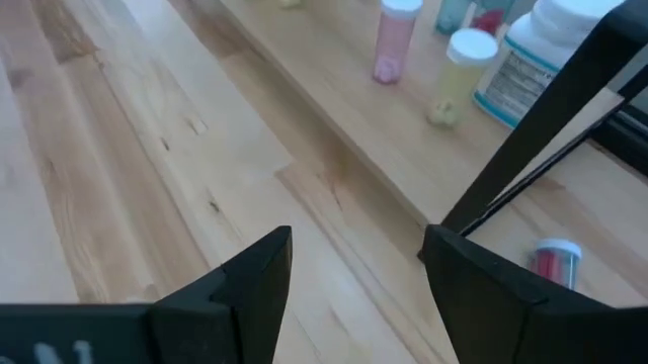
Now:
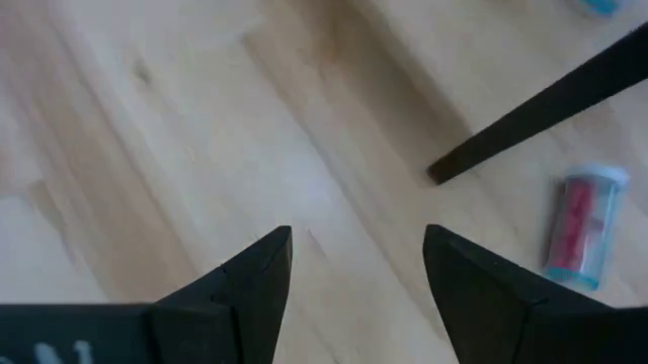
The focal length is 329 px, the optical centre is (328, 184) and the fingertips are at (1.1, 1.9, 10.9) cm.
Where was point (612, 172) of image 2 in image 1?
[569, 245]
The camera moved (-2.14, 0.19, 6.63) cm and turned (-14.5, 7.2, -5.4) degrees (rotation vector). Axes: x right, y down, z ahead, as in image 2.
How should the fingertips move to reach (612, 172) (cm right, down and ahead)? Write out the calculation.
In image 1: (569, 245)
Lens distortion: small
With the camera's turn undone = (569, 245) rotated by (14.5, -7.2, 5.4) degrees = (504, 178)
Shift in x = 504 - 612 = -108 px
Pixels from centre = 504 - 328 = 176 px
Depth = (focal length · move right - pixels from centre · move ahead) / shift = (329 · (-2.14) - 176 · 6.63) / (-108) = (-704.06 - 1166.88) / (-108) = -1870.94 / (-108) = 17.3 cm
Right of the camera ≈ 15.1 cm
Down from the camera ≈ -0.6 cm
Offset = (right, down, depth) - fingertips = (15.1, -0.6, 17.3) - (1.1, 1.9, 10.9) = (14.0, -2.5, 6.4) cm
Would the fingertips close on that exact spot? no
